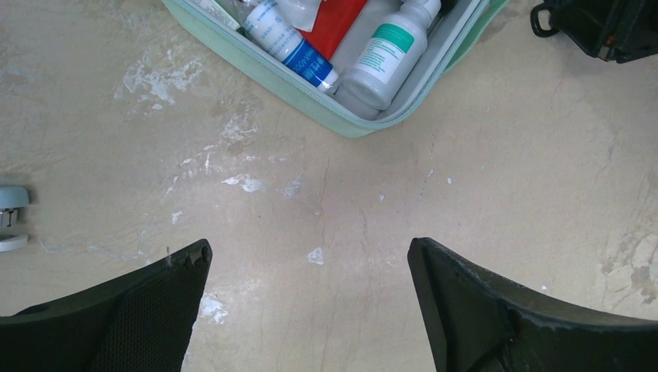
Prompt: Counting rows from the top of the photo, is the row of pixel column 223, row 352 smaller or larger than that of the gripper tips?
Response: larger

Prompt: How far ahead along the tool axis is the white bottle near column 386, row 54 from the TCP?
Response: 17.1 centimeters

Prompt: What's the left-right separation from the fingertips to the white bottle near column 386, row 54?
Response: 4.9 centimeters right

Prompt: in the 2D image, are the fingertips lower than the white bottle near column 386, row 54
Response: yes

